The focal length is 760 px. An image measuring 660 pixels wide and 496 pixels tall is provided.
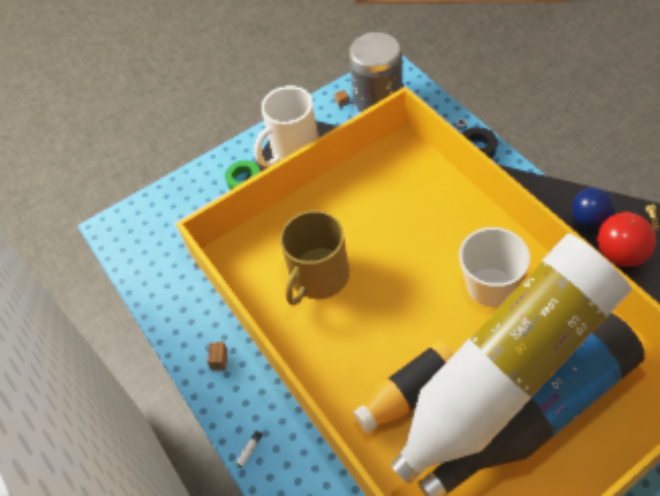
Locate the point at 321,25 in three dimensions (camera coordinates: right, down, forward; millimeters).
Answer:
(-24, -670, 2264)

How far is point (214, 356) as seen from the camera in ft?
3.23

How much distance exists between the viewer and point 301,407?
96.1cm

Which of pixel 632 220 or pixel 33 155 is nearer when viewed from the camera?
pixel 632 220

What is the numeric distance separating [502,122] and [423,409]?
131.1 cm

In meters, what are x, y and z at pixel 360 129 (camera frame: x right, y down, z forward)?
(0.046, -0.179, 1.139)

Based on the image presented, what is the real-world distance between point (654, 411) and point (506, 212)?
1.077ft

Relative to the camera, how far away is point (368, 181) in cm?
114.3

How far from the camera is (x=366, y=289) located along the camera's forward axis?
1041 mm

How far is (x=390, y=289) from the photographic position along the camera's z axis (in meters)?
1.04

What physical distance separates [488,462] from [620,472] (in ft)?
0.52

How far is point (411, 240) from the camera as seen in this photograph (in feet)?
3.53

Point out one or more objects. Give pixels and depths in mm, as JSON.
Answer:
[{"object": "mug", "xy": [311, 244], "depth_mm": 1072}, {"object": "jar", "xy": [374, 70], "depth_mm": 1129}, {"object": "ball", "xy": [594, 208], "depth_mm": 1015}, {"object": "bottle", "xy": [549, 405], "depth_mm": 851}]

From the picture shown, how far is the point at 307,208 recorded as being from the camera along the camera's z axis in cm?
112.8

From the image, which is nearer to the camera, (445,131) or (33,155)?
(445,131)

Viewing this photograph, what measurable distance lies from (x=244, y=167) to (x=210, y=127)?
951mm

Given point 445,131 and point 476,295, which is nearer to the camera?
point 476,295

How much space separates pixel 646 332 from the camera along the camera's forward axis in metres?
0.95
